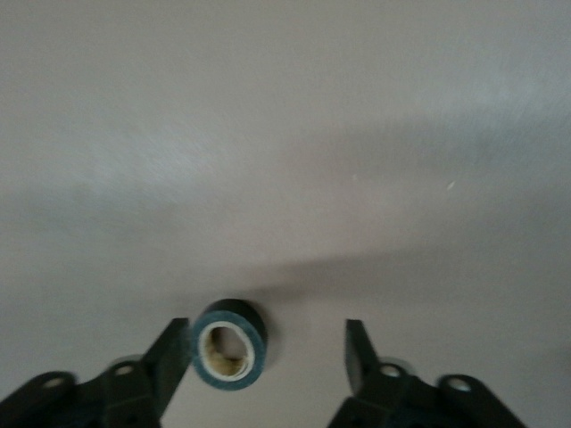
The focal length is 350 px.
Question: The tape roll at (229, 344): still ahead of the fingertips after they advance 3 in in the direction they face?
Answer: No

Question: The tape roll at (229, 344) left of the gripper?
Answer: Yes

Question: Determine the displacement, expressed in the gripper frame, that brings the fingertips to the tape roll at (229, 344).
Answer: Left: 1.1 in, down: 1.1 in, forward: 2.5 in

